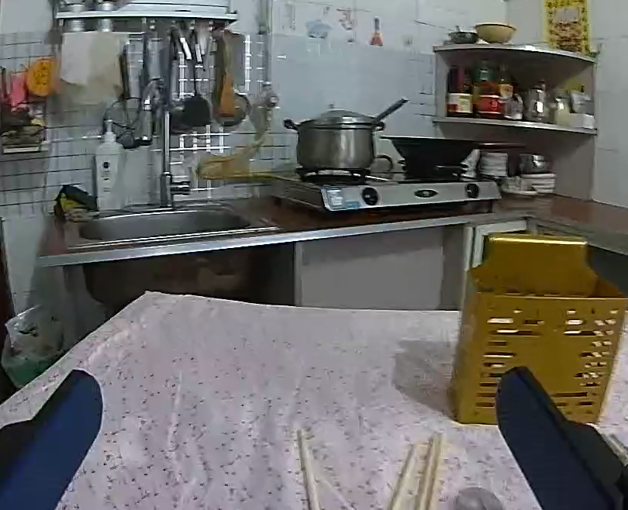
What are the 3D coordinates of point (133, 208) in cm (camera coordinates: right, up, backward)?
(-55.0, 14.2, -139.1)

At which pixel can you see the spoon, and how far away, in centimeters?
[482,509], 29.6 centimeters

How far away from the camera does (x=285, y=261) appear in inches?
47.87

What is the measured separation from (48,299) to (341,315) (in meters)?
1.193

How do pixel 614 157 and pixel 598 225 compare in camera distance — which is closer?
pixel 598 225

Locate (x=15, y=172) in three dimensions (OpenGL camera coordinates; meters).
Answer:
(-0.940, 0.257, -1.290)

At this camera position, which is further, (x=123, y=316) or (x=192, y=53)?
(x=192, y=53)

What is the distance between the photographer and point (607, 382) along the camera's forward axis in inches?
15.15

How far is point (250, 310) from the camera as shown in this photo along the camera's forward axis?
669mm

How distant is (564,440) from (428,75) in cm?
210.3

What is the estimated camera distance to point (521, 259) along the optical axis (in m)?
0.444

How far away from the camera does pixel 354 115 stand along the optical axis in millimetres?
1385

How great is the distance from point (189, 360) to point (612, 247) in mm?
1330

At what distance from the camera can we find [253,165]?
5.468ft

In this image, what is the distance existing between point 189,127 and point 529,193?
140.1 centimetres

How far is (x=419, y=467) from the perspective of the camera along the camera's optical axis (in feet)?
1.160

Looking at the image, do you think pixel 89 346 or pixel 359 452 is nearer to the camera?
pixel 359 452

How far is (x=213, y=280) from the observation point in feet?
3.842
